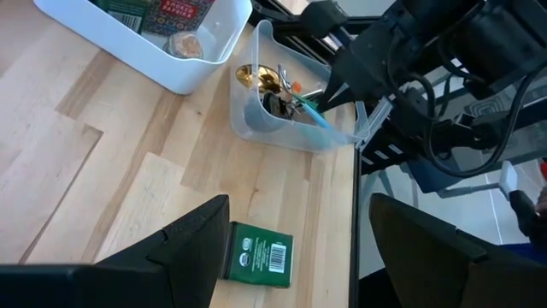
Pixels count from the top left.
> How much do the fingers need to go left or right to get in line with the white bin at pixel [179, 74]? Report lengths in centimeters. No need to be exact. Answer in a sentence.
The sideways correction needed to align the end effector with the white bin at pixel [179, 74] is 11 cm left.
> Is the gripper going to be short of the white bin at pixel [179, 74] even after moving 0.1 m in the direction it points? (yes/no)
Yes
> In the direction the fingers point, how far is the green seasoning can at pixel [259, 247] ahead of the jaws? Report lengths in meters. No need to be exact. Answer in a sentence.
To be level with the green seasoning can at pixel [259, 247], the gripper must still advance 0.15 m.
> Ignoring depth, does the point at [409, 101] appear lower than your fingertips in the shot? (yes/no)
No.
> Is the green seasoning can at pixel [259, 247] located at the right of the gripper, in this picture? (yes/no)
No
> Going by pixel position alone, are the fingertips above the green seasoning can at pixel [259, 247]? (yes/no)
Yes.
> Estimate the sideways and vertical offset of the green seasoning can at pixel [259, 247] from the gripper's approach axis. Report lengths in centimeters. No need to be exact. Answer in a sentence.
The alignment correction needed for the green seasoning can at pixel [259, 247] in gripper coordinates is 3 cm left and 14 cm down.
